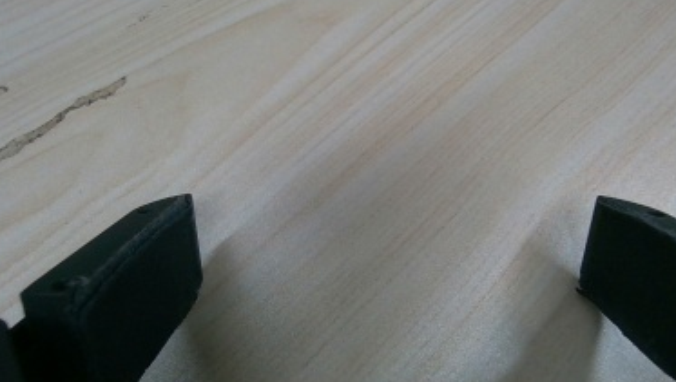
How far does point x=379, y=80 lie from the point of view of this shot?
13.3cm.

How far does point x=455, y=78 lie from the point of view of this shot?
13.2cm.

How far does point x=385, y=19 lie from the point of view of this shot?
14.5cm.

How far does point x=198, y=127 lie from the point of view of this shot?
12.8cm.

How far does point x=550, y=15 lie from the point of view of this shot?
14.3cm.

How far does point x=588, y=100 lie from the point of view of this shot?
12.6cm.

